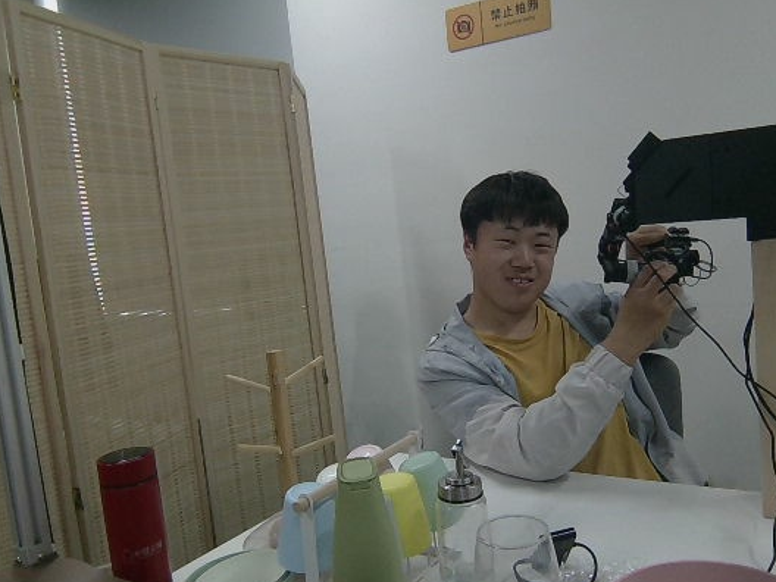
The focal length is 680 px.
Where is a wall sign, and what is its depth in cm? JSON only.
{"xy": [521, 12], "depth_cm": 236.0}
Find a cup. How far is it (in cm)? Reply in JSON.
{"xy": [400, 485], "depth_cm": 80.6}
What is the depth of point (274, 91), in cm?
187.5
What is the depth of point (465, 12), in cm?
245.6
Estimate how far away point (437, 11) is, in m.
2.505
